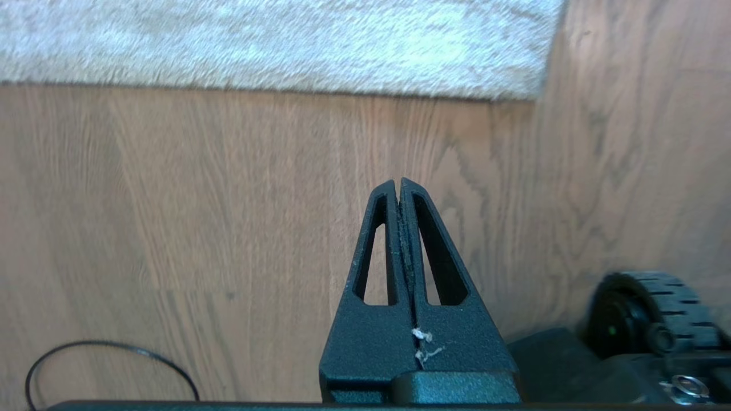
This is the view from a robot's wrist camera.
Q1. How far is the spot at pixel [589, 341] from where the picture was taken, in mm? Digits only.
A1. 516

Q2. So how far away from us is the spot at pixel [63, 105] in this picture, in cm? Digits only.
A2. 42.6

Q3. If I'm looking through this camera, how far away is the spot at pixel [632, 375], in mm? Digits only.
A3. 325

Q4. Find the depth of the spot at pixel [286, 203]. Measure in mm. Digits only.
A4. 471

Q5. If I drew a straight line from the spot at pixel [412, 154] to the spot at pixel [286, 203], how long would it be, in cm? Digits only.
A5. 16.9

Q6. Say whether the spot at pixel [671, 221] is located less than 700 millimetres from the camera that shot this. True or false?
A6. True.

